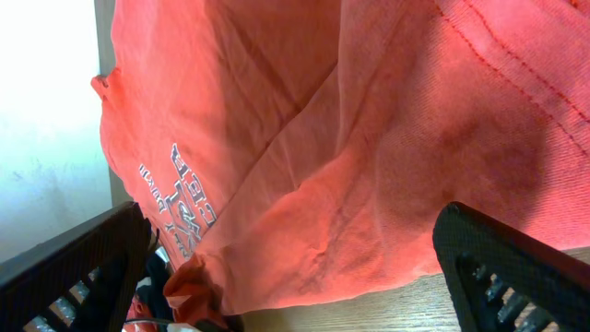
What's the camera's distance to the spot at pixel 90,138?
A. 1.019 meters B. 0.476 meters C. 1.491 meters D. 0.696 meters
D.

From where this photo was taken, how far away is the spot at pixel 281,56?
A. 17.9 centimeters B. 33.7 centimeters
A.

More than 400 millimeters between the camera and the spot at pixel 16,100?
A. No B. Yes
B.

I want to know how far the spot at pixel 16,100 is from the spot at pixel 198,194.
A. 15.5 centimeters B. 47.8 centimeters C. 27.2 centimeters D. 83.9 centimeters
B.

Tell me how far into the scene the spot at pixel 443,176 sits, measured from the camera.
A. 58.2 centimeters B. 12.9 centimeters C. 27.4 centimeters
B.

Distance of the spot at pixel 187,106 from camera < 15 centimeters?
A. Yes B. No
B.

